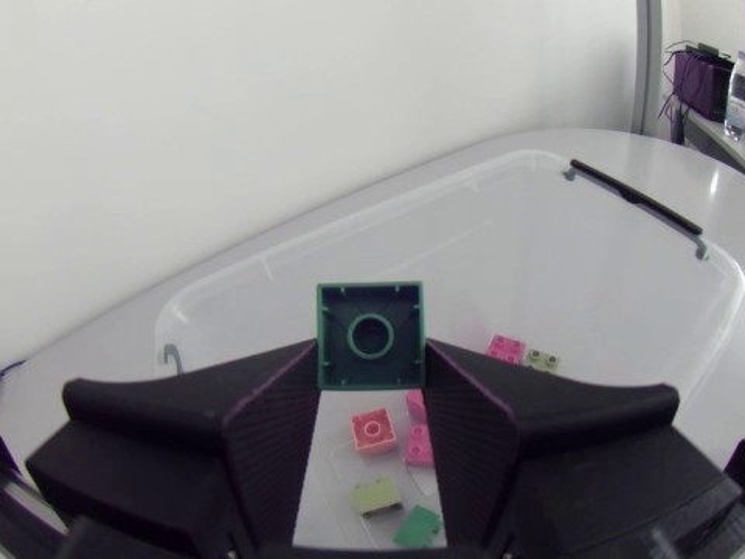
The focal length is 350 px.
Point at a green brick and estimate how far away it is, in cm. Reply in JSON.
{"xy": [371, 329], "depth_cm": 10.3}
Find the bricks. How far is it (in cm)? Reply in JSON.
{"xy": [374, 430], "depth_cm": 25.3}
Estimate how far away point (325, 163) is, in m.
0.561
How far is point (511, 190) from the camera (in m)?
0.232
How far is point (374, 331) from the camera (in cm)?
10.2
